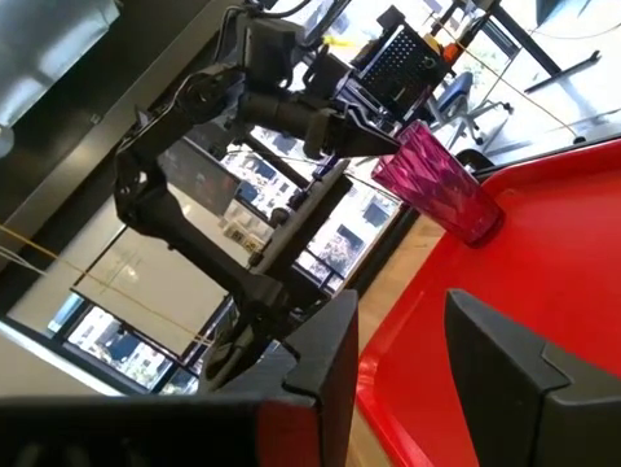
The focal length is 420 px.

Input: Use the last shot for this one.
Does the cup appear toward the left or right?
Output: Right
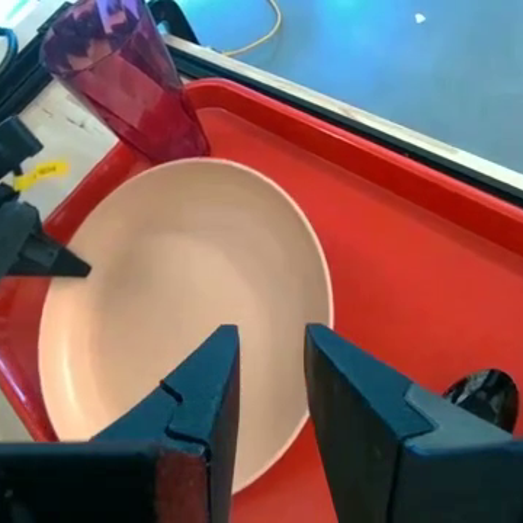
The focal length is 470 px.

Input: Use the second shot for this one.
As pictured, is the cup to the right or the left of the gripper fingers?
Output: Left
